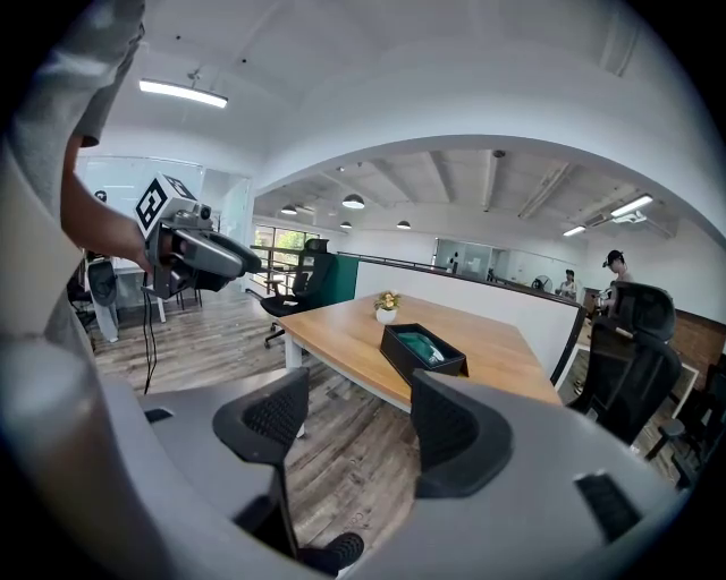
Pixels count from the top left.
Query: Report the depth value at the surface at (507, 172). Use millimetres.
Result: 2801 millimetres
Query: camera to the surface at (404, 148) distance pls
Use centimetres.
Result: 141.2 centimetres
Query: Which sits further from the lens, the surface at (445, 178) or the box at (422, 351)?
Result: The surface at (445, 178)
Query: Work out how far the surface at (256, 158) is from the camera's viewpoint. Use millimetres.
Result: 2591 millimetres
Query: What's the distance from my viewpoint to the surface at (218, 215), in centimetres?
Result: 373.3 centimetres
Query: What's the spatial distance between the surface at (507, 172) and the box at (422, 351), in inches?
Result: 190.7 inches
